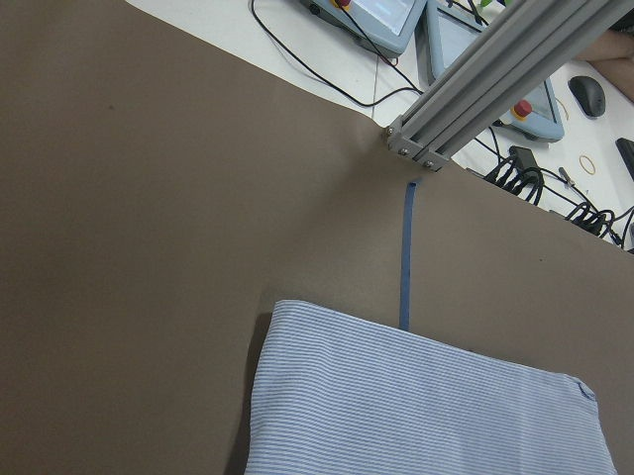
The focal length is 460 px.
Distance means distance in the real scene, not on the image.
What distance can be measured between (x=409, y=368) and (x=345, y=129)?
239 millimetres

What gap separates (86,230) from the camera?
0.995 feet

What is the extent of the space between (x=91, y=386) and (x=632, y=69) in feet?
4.405

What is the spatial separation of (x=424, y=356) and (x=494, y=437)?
0.088 meters

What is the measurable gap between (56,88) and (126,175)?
8.4 cm

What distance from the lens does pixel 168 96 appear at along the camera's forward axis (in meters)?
0.380

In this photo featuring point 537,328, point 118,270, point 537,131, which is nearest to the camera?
point 118,270

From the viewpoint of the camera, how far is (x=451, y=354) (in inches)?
14.97

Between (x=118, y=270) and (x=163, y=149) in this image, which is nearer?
(x=118, y=270)

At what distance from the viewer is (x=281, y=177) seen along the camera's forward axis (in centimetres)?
39.8

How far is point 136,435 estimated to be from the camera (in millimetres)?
266

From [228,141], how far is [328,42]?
0.376 metres

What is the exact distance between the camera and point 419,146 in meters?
0.462

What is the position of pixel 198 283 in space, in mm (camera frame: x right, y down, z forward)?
(-83, 30, 324)

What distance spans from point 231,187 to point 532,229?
363 millimetres

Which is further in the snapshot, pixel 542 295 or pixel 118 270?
pixel 542 295

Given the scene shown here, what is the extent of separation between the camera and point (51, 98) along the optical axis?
0.332 m

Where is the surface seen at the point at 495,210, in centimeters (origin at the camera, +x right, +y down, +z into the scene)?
(20.1, -3.4, 52.1)

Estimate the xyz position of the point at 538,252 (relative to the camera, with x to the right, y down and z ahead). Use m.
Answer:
(0.251, 0.014, 0.524)

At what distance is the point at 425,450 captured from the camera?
339mm

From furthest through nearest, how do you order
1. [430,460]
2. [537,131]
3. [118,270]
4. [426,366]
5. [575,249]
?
[537,131] → [575,249] → [426,366] → [430,460] → [118,270]

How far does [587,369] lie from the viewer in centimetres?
47.9

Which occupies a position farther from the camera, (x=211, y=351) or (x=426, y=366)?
(x=426, y=366)
